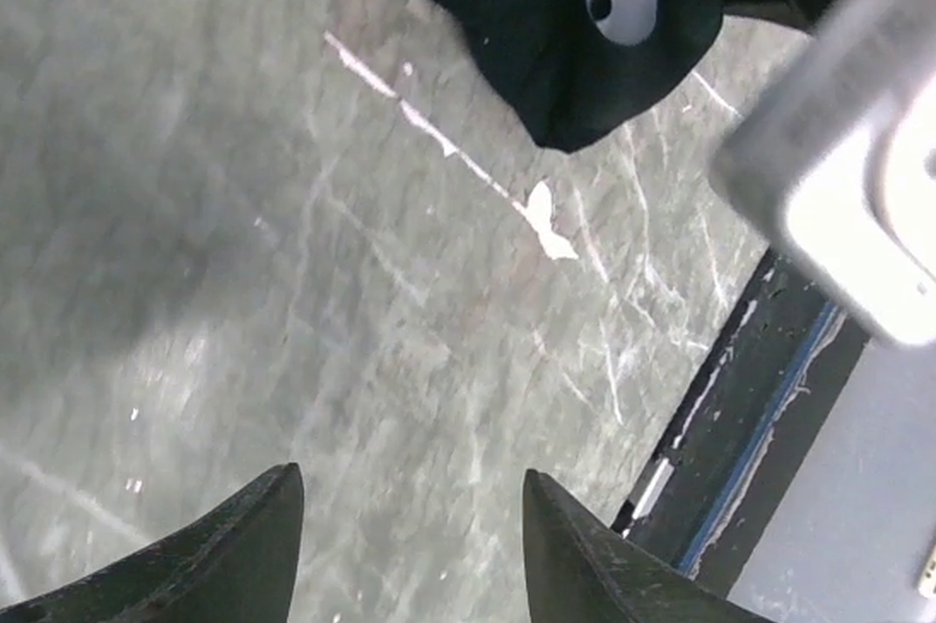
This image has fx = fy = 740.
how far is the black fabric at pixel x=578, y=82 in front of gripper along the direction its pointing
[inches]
4.9 in.
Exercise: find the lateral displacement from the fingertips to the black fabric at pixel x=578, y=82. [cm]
4.4 cm right.
